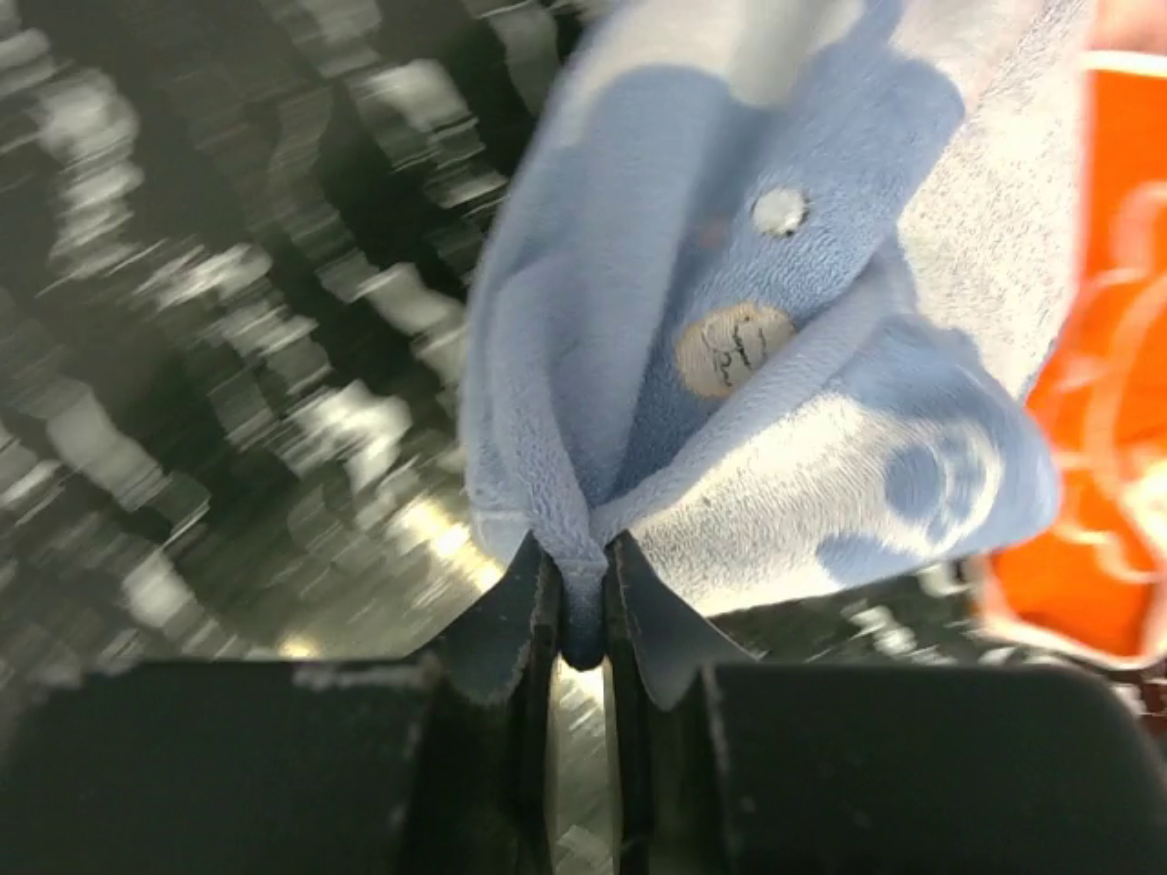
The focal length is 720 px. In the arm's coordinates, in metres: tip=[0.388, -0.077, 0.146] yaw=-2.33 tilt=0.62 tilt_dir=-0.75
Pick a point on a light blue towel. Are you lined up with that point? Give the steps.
Light blue towel: pixel (719, 369)
Going straight down, the gripper lands at: (589, 407)
Gap right in the picture ≈ 0.036 m
Gap up in the picture ≈ 0.027 m
Picture right, in the arm's axes = (cos(yaw), sin(yaw)) = (cos(-2.33), sin(-2.33)) = (-0.688, -0.725)
Picture up, in the arm's axes = (-sin(yaw), cos(yaw)) = (0.725, -0.688)
Move = gap right × picture right + gap up × picture up = 0.036 × (-0.688, -0.725) + 0.027 × (0.725, -0.688) = (-0.005, -0.045) m
New position = tip + move = (0.388, -0.077) + (-0.005, -0.045) = (0.383, -0.122) m
Distance to move = √((-0.005)² + (-0.045)²) = 0.045 m
Lined up (within 0.02 m)? 0.045 ≥ 0.02, so no
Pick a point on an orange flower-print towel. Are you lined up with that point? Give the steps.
Orange flower-print towel: pixel (1076, 591)
Going straight down, the gripper lands at: (589, 407)
Gap right in the picture ≈ 0.202 m
Gap up in the picture ≈ -0.078 m
Picture right, in the arm's axes = (cos(yaw), sin(yaw)) = (cos(-2.33), sin(-2.33)) = (-0.688, -0.725)
Picture up, in the arm's axes = (-sin(yaw), cos(yaw)) = (0.725, -0.688)
Move = gap right × picture right + gap up × picture up = 0.202 × (-0.688, -0.725) + (-0.078) × (0.725, -0.688) = (-0.196, -0.093) m
New position = tip + move = (0.388, -0.077) + (-0.196, -0.093) = (0.192, -0.170) m
Distance to move = √((-0.196)² + (-0.093)²) = 0.217 m
Lined up (within 0.02 m)? 0.217 ≥ 0.02, so no
